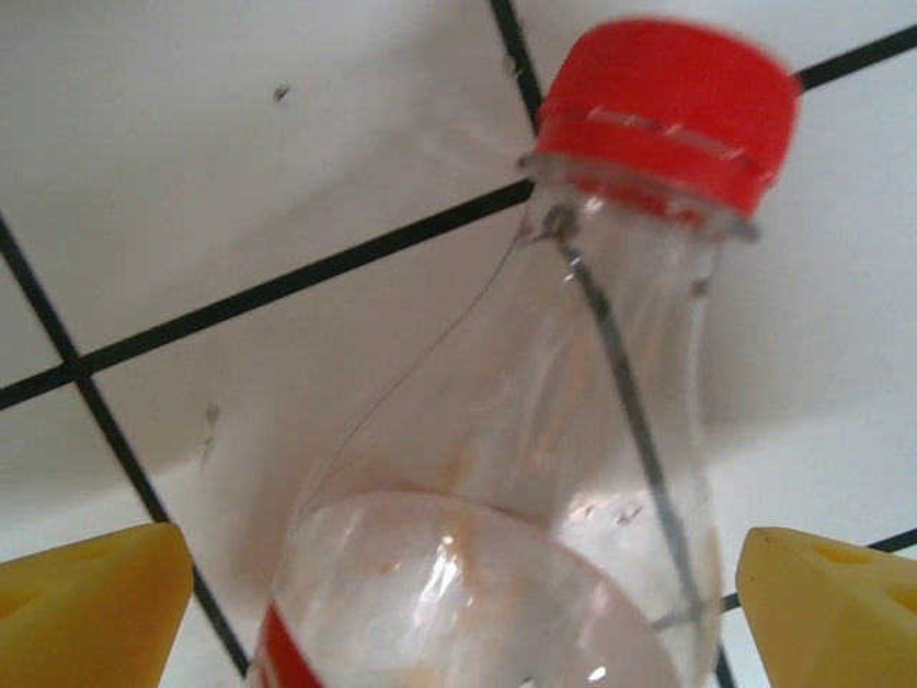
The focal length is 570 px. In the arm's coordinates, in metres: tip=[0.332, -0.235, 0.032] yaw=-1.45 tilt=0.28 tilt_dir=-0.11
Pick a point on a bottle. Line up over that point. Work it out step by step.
Bottle: pixel (505, 529)
Spot straight below the gripper: (458, 507)
Error right in the image ≈ 0.008 m
Error up in the image ≈ -0.002 m
Image right, in the arm's axes = (cos(yaw), sin(yaw)) = (cos(-1.45), sin(-1.45)) = (0.121, -0.993)
Image up, in the arm's axes = (-sin(yaw), cos(yaw)) = (0.993, 0.121)
Move = error right × image right + error up × image up = 0.008 × (0.121, -0.993) + (-0.002) × (0.993, 0.121) = (-0.001, -0.008) m
New position = tip + move = (0.332, -0.235) + (-0.001, -0.008) = (0.331, -0.243) m
Distance to move = √((-0.001)² + (-0.008)²) = 0.008 m
Lined up to begin with (within 0.02 m)? 0.008 < 0.02, so yes
